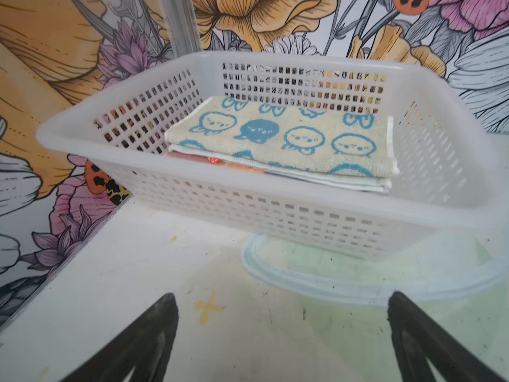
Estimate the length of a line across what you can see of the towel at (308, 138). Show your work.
True size ≈ 26.0 cm
Opposite edges: (175, 123), (392, 149)
Size in pixels = √((392 - 175)² + (149 - 123)²) = 219 px
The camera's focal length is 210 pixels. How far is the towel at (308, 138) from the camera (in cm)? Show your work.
Depth = focal length · true size / size in pixels = 210 · 26.0 / 219 = 24.9 cm
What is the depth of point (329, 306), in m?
0.177
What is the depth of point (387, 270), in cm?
19.8
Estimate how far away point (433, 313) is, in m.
0.172
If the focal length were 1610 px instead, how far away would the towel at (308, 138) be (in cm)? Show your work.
Depth = focal length · true size / size in pixels = 1610 · 26.0 / 219 = 191.1 cm
